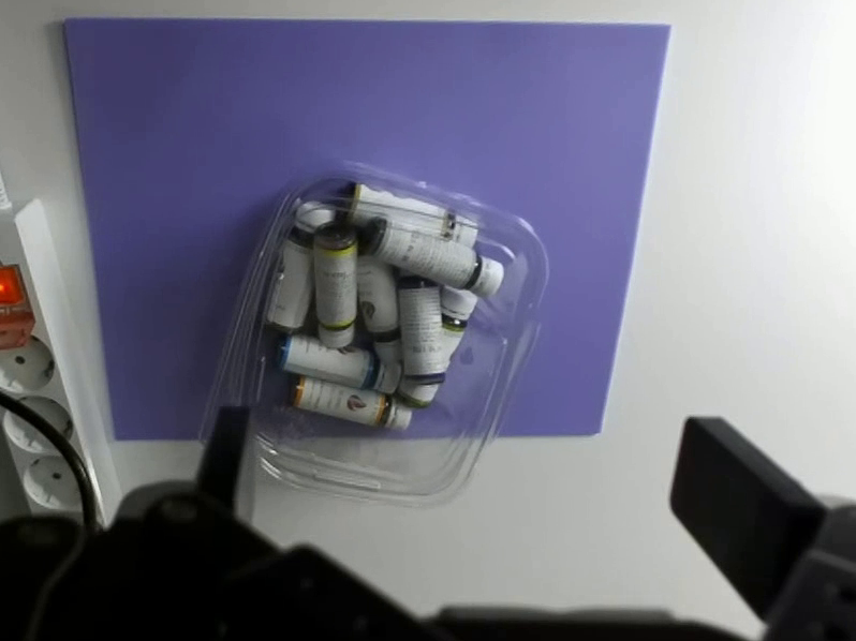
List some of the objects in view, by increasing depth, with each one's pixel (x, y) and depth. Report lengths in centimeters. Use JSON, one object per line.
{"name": "small white bottle", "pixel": [335, 253], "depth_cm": 42.9}
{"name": "small white bottle", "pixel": [445, 263], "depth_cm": 43.6}
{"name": "small white bottle", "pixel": [410, 213], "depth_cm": 43.9}
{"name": "purple mat", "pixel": [190, 133], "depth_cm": 44.4}
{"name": "small white bottle", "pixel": [426, 355], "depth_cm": 45.9}
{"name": "small white bottle", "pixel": [291, 299], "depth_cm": 46.3}
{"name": "small white bottle", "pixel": [378, 306], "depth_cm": 46.6}
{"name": "small white bottle", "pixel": [457, 307], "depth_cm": 47.2}
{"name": "small white bottle", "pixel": [298, 354], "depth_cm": 47.7}
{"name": "small white bottle", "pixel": [366, 407], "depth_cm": 49.8}
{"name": "clear plastic container", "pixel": [428, 462], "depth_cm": 54.6}

